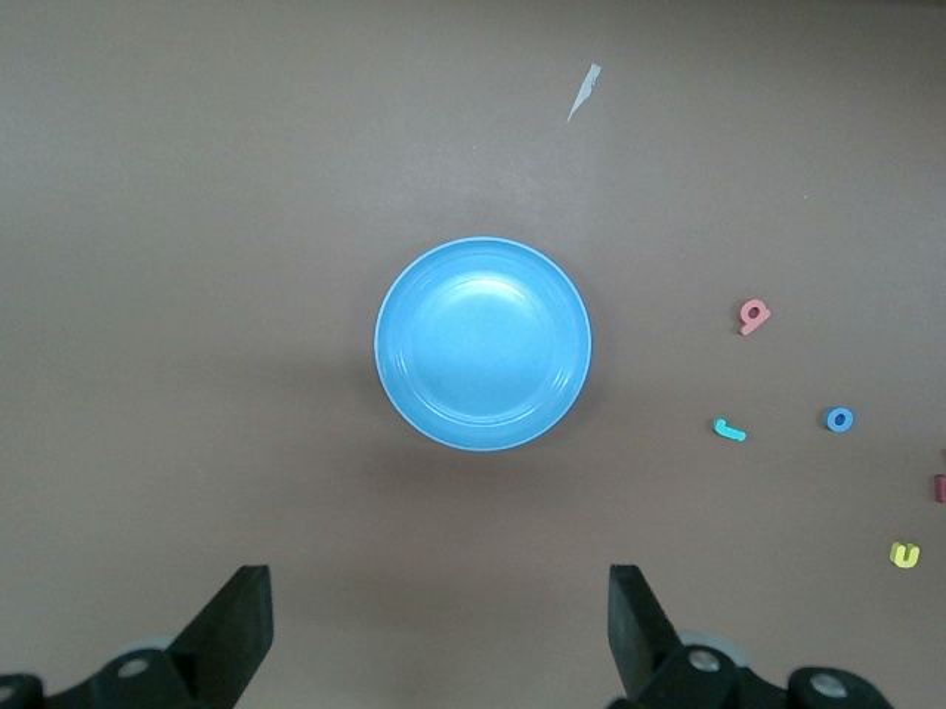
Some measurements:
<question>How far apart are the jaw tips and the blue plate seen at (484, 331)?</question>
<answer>38.5 cm.</answer>
